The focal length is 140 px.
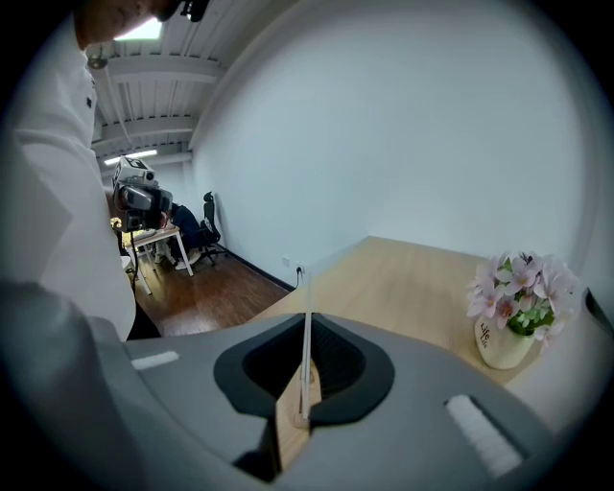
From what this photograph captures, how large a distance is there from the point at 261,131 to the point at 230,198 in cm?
105.2

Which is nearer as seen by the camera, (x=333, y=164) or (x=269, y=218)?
(x=333, y=164)

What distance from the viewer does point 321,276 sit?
17.22 inches

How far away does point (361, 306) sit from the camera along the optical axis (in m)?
0.31

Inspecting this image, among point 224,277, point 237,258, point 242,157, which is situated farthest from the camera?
point 237,258

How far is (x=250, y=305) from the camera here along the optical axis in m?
1.37

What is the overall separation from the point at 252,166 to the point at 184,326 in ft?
5.67

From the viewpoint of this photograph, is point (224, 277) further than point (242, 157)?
Yes

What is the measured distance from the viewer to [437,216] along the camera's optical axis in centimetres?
50.6

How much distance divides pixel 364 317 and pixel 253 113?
168.7 cm

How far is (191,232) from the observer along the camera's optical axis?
2.02m

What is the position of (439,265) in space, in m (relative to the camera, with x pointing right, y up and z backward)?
(0.472, -0.076, -0.411)

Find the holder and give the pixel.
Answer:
(289, 427)

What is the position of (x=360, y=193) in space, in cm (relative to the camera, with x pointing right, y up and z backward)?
(28.1, 27.3, -73.2)

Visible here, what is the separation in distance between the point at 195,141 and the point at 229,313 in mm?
3685

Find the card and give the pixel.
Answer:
(305,356)

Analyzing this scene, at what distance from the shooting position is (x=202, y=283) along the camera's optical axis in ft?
5.72

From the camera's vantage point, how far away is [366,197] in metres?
0.71

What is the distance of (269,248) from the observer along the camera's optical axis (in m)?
1.52
